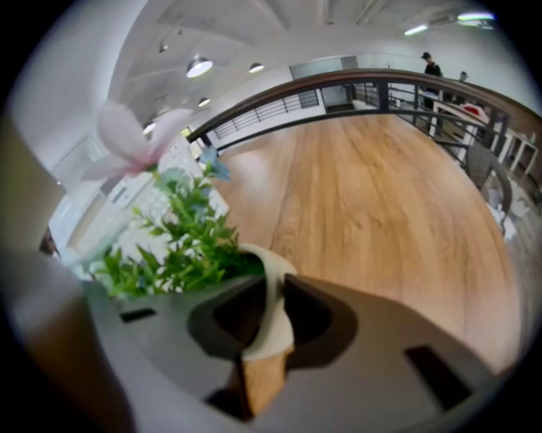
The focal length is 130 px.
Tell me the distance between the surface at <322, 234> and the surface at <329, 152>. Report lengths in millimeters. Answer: The distance is about 256 millimeters.
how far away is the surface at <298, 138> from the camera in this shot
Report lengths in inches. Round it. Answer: Close to 18 inches.
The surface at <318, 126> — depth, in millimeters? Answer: About 495 millimeters.
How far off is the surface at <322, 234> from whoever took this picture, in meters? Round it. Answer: 0.18 meters, roughly.
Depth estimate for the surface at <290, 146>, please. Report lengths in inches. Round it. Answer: 17 inches, roughly.
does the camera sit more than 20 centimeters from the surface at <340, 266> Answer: no
